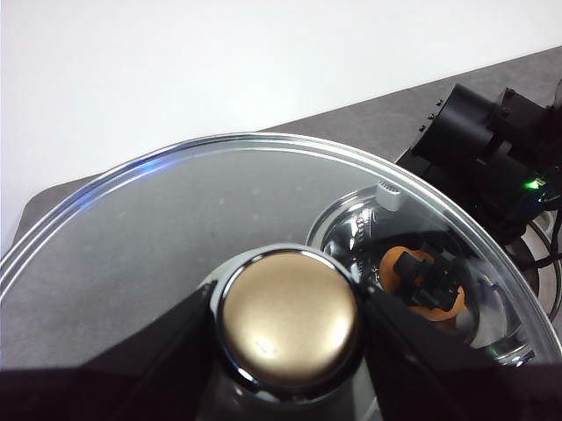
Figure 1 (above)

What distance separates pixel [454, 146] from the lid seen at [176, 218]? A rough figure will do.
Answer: 51 cm.
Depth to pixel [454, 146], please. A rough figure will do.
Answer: 31 cm.
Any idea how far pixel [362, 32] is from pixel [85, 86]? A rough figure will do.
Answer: 53 cm.
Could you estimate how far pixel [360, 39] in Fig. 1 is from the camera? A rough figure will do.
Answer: 81 cm.
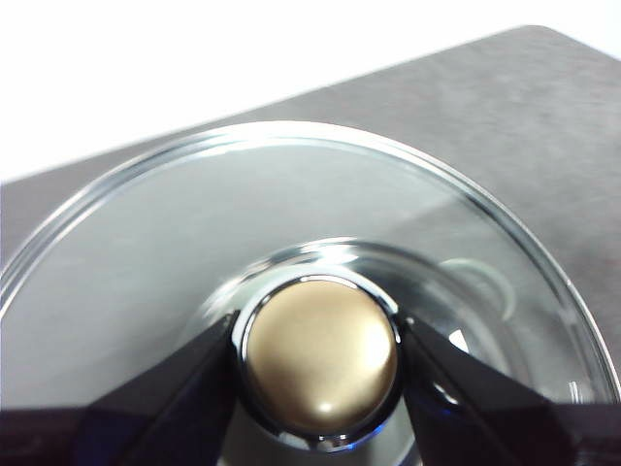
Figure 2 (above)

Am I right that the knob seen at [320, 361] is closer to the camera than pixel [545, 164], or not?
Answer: Yep.
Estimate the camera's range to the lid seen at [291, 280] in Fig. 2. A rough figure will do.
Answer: 11 cm.
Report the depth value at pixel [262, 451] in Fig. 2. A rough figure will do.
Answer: 12 cm.
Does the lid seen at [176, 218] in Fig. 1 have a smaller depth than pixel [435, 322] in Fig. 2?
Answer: Nope.
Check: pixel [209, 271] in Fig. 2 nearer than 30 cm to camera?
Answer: Nope.
